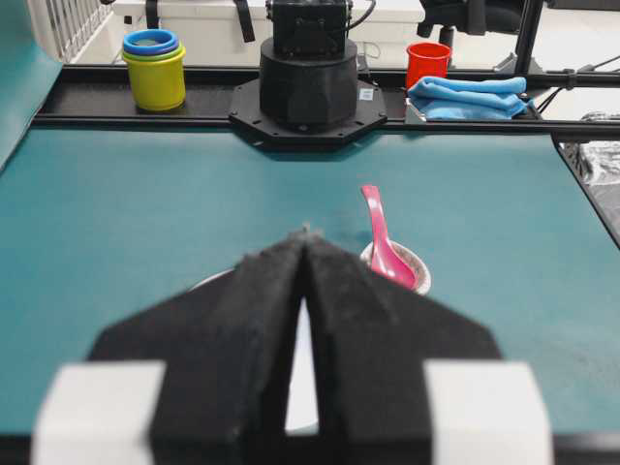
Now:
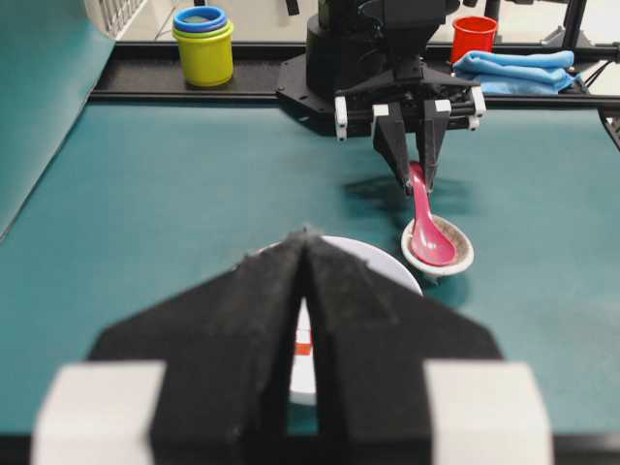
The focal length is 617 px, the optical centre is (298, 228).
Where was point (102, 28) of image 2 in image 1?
[53, 53]
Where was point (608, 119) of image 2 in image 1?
[561, 144]
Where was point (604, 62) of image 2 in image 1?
[556, 89]
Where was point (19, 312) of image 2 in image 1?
out of view
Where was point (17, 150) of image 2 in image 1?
out of view
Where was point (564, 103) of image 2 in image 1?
[517, 128]
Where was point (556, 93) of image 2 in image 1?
[509, 118]
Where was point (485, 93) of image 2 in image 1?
[440, 118]
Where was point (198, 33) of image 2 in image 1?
[148, 56]
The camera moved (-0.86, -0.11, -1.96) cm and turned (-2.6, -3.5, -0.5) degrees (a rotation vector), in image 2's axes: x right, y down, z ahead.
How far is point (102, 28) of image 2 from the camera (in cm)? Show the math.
Match in image 1: (53, 53)
Lens distortion: small
Without the rotation = (53, 53) rotated by (2.6, 3.5, 0.5) degrees = (94, 25)
Shift in x = 94 - 102 = -8 px, too small to triangulate
Estimated depth: about 84.9 cm
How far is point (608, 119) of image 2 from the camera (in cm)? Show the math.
Match in image 1: (561, 144)
Lens distortion: small
Without the rotation = (561, 144) rotated by (2.6, 3.5, 0.5) degrees = (610, 115)
Shift in y = 115 - 119 = -4 px, too small to triangulate
Estimated depth: about 74.8 cm
